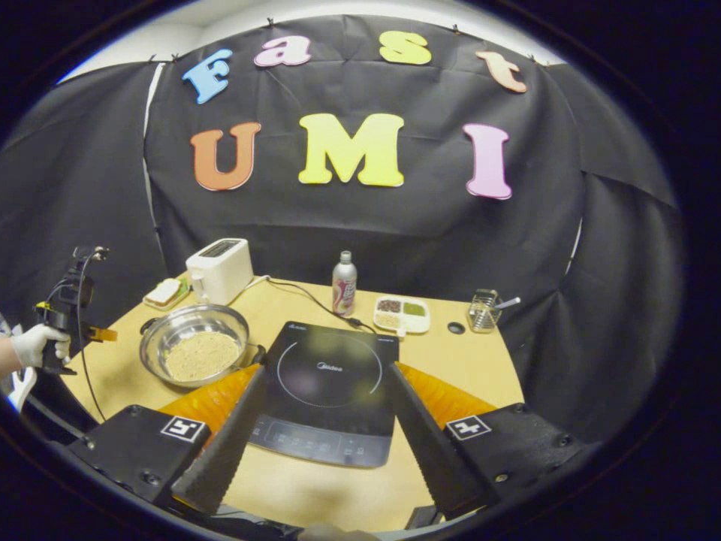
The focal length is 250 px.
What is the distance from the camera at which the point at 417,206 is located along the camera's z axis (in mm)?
771

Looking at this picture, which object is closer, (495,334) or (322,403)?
(322,403)

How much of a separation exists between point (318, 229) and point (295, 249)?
0.125 metres

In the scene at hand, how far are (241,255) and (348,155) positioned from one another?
1.707ft

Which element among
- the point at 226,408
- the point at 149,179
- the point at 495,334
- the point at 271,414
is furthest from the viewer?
the point at 149,179

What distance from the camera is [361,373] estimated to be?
42.0 centimetres

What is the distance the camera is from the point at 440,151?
687mm

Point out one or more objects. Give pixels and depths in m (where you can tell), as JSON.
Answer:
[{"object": "can", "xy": [344, 283], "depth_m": 0.620}, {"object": "small wire rack", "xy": [484, 309]}, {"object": "induction cooktop", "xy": [328, 391], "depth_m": 0.367}, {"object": "snack dish", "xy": [402, 314], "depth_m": 0.674}]

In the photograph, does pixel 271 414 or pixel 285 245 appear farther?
pixel 285 245

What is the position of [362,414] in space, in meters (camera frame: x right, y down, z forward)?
(0.012, 0.256, 0.324)

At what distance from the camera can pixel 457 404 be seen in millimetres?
88

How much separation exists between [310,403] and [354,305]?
0.425 m

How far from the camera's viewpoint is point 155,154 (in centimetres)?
71.2

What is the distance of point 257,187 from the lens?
788mm

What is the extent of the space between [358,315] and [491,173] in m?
0.691

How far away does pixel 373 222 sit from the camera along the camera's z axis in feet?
2.661

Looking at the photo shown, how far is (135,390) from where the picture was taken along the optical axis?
11.32 inches

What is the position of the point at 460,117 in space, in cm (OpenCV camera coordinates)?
(37.3, -59.1, 62.7)
